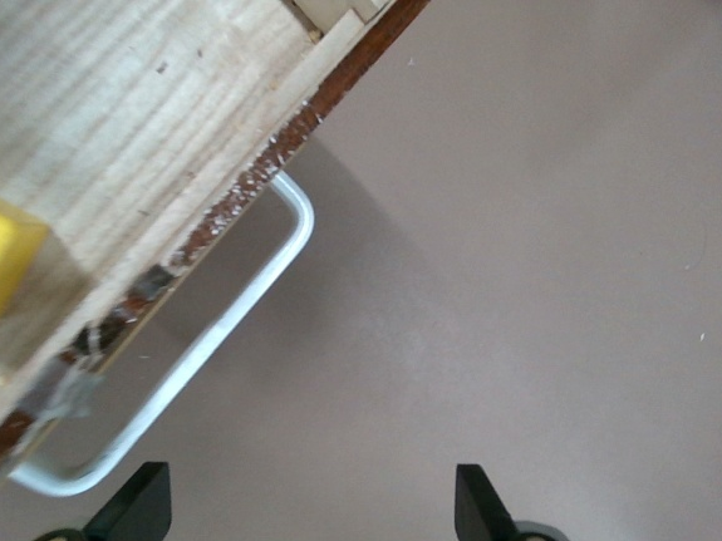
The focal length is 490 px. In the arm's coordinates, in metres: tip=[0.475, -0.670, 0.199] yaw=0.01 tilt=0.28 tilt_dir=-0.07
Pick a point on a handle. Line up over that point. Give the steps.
Handle: pixel (39, 473)
Going straight down, the gripper lands at: (252, 365)
Gap right in the image ~ -0.096 m
Gap up in the image ~ -0.002 m
Image right, in the arm's axes = (cos(yaw), sin(yaw)) = (cos(0.01), sin(0.01)) = (1.000, 0.010)
Image up, in the arm's axes = (-sin(yaw), cos(yaw)) = (-0.010, 1.000)
Move = gap right * image right + gap up * image up = -0.096 * (1.000, 0.010) + (-0.002) * (-0.010, 1.000) = (-0.096, -0.003) m
New position = tip + move = (0.475, -0.670) + (-0.096, -0.003) = (0.379, -0.673) m
Distance to move = sqrt((-0.096)**2 + (-0.003)**2) = 0.096 m
Lined up before moving (within 0.02 m)? 0.096 >= 0.02, so no
